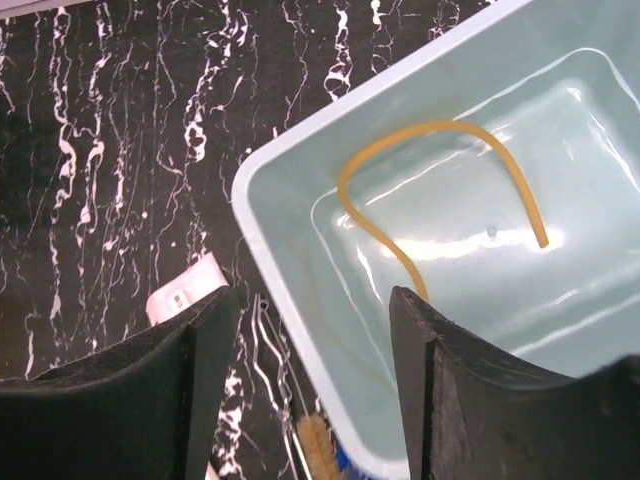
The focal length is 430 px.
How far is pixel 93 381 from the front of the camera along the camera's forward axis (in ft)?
0.225

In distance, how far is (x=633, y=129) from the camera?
33.0 centimetres

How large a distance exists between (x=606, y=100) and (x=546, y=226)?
4.26 inches

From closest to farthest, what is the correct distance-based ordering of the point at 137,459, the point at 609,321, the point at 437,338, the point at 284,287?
1. the point at 137,459
2. the point at 437,338
3. the point at 284,287
4. the point at 609,321

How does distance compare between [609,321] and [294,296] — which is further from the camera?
[609,321]

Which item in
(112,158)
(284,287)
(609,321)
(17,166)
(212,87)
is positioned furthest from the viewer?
(17,166)

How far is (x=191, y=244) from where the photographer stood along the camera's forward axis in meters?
0.451

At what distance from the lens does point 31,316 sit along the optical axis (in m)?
0.509

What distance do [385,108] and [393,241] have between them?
139 millimetres

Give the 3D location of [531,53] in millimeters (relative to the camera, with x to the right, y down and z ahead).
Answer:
(145, -128, 291)

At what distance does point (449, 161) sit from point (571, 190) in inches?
3.95

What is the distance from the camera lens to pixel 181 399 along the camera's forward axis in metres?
0.093

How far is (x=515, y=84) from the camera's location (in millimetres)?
329

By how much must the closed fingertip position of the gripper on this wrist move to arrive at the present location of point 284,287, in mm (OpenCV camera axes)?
(-18, 9, 112)

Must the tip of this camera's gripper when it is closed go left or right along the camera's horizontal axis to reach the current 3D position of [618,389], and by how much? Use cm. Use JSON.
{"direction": "right", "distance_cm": 2.8}

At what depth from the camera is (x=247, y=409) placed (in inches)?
16.57

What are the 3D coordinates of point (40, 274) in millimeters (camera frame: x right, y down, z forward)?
(-324, 40, 509)

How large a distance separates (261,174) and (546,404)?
0.810ft

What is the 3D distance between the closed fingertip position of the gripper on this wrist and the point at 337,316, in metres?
0.177

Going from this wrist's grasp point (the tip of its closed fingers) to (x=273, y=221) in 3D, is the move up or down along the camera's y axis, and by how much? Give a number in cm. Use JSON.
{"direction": "up", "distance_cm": 3.1}

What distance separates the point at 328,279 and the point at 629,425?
31.3 centimetres

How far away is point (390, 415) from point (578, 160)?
0.250 m

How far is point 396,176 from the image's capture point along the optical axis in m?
0.385

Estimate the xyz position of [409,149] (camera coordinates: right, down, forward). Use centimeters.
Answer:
(7.6, -7.6, 36.3)

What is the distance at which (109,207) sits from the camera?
1.592 ft

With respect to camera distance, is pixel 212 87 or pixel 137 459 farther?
pixel 212 87

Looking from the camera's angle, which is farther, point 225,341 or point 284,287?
point 284,287
